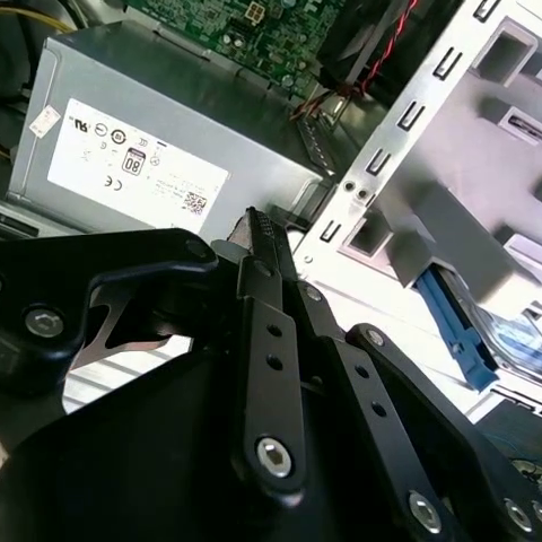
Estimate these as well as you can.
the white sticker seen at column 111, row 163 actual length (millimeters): 76
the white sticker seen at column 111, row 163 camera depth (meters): 0.21
